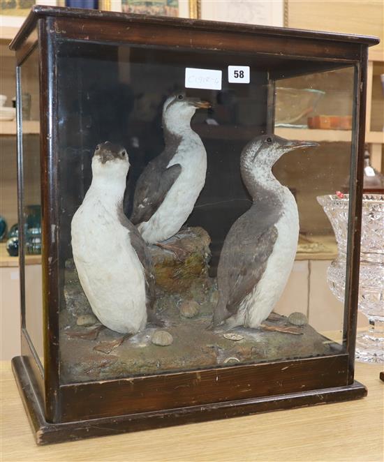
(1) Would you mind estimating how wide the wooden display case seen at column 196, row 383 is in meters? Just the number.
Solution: 0.64
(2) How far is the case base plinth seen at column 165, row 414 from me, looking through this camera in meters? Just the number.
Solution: 1.39
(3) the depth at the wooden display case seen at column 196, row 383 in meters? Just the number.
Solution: 1.42
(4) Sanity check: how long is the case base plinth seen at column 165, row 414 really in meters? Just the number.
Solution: 0.53
